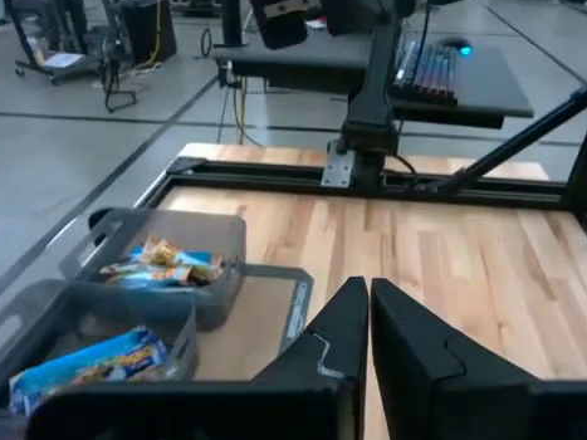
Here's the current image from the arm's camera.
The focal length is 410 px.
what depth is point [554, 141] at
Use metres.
It's 2.502 metres away.

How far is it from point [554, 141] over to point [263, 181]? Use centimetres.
Estimated: 251.6 centimetres.

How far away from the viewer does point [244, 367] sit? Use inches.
Its depth is about 18.1 inches.

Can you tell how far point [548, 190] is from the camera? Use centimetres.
69.8 centimetres, roughly.

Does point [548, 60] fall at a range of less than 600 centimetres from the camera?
Yes.

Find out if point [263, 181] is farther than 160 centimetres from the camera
No.

